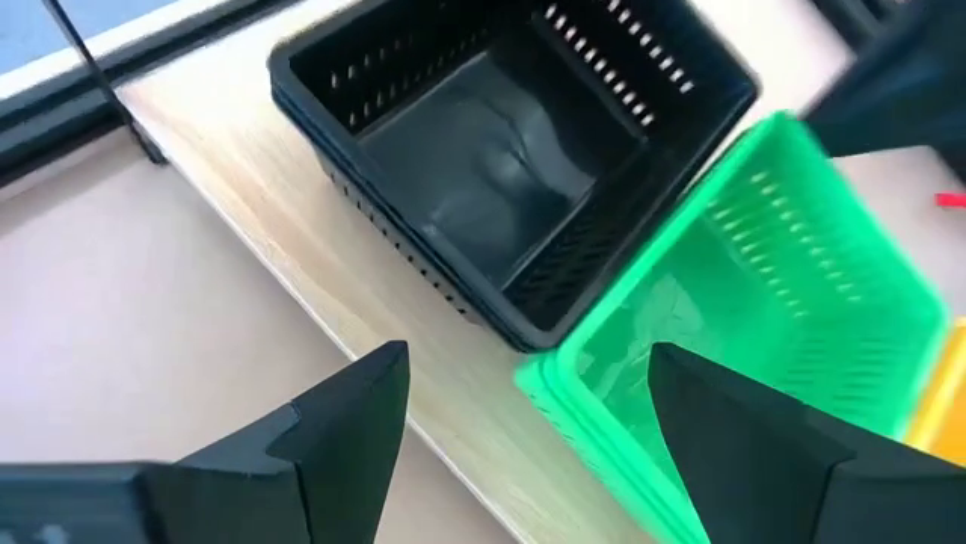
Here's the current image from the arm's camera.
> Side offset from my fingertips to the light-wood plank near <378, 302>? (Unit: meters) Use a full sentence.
Laterally, the light-wood plank near <378, 302> lies away from the gripper tips by 0.053m to the left.
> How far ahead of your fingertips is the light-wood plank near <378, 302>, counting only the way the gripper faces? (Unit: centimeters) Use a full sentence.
Along the tool axis, the light-wood plank near <378, 302> sits beyond the tool tip by 8.0cm.
